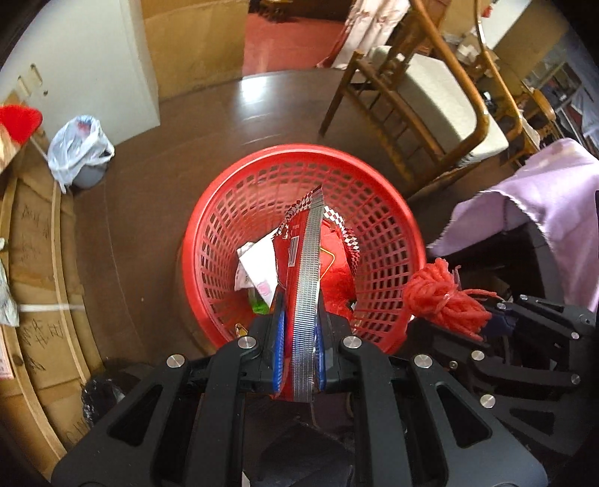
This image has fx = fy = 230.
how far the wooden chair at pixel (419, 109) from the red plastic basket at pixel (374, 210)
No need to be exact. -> About 49 cm.
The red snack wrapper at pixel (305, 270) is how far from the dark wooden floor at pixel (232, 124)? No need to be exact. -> About 98 cm.
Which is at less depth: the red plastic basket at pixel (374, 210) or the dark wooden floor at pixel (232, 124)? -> The red plastic basket.
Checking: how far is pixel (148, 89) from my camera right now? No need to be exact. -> About 61 cm.
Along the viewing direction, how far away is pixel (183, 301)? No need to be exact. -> About 62 cm.
